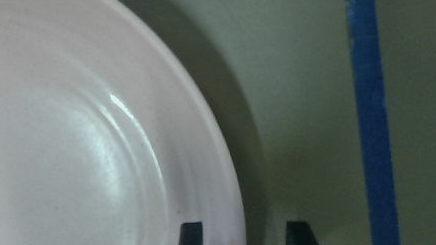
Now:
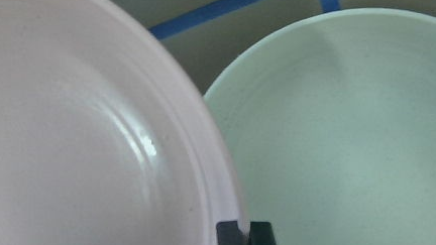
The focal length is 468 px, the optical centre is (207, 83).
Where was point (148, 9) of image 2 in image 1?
out of view
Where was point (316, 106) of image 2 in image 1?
out of view
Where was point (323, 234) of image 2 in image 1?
out of view
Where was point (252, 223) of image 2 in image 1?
on the gripper
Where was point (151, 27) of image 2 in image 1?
out of view
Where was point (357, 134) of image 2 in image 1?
out of view
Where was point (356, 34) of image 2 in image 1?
out of view
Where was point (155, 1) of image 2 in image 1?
out of view
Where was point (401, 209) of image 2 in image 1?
out of view
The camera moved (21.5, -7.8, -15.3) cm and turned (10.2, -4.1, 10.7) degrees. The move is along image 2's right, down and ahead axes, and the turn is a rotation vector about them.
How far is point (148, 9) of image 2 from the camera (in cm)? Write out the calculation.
In image 1: out of view, so can't triangulate
Depth by eye ≈ 29.3 cm
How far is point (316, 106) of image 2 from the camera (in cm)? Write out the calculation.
In image 1: out of view, so can't triangulate
Depth by eye ≈ 26.6 cm
